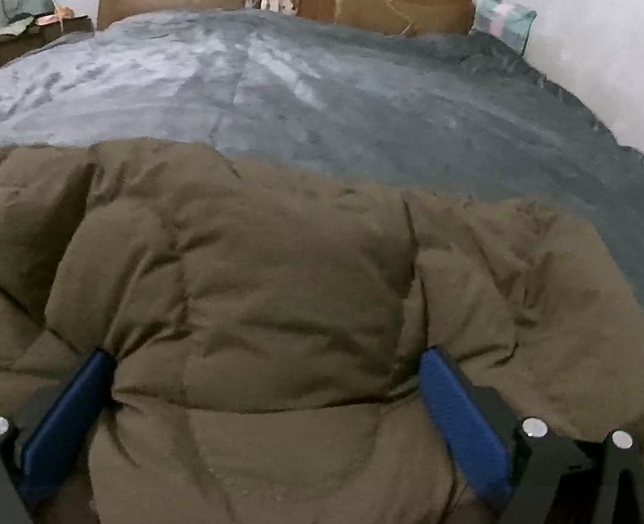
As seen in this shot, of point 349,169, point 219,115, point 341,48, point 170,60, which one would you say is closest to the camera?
point 349,169

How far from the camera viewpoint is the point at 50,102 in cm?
44.5

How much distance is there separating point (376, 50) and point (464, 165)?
720 millimetres

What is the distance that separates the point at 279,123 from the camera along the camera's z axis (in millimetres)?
423

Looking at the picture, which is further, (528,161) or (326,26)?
(326,26)

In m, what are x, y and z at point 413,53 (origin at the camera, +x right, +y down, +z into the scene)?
(0.299, -0.619, 0.982)

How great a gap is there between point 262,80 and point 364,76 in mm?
208

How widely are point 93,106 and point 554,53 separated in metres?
1.328

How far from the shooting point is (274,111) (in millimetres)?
459

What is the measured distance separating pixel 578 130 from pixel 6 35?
2.132 meters

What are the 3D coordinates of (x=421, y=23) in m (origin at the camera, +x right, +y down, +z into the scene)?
(0.441, -0.953, 1.260)

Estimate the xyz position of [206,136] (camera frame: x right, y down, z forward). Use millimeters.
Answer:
(-121, -134, 368)

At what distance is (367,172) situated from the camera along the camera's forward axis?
346mm

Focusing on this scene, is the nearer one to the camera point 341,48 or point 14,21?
point 341,48

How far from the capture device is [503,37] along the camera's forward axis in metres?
1.128

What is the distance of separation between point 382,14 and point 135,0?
3.510 feet

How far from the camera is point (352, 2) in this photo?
4.100ft

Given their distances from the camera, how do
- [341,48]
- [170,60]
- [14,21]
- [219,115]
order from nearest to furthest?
[219,115] < [170,60] < [341,48] < [14,21]

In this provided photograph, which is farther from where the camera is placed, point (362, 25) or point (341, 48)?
point (362, 25)

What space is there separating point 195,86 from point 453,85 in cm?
53.8

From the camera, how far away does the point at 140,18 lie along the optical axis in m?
1.015

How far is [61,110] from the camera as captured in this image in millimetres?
412

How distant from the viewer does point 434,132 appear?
1.528 feet
